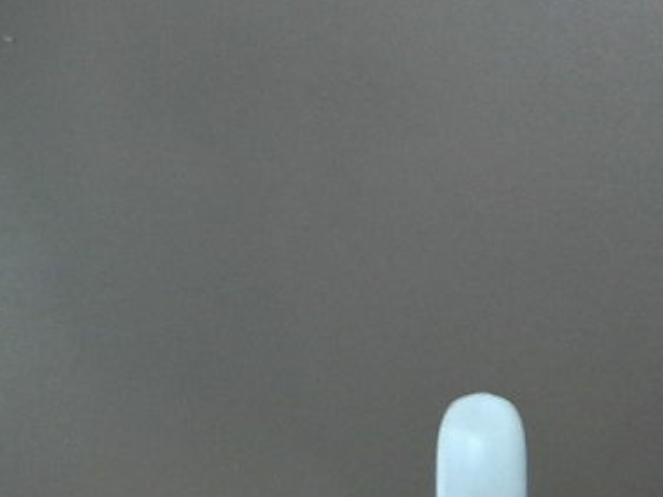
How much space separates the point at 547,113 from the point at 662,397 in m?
0.092

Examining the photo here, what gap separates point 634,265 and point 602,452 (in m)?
0.056

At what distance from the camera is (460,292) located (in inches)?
9.71

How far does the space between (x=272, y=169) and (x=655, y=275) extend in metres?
0.129

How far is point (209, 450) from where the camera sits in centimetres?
26.6

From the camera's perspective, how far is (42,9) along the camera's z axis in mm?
324

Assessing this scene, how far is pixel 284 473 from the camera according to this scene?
10.07 inches

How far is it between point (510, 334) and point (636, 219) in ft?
0.167

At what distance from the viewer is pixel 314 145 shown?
270mm

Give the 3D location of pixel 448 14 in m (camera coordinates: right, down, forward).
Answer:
(0.038, -0.077, 0.260)

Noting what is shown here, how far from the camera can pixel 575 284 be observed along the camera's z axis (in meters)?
0.236

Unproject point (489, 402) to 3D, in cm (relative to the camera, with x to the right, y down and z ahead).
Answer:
(3.0, 2.9, 15.1)

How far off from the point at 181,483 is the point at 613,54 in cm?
19.4

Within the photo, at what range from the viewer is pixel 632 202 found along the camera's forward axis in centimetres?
23.4

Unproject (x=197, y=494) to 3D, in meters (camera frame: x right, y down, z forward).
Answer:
(-0.043, 0.080, 0.265)

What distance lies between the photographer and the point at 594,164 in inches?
9.38

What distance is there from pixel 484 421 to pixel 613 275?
10.5 cm

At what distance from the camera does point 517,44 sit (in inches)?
9.89
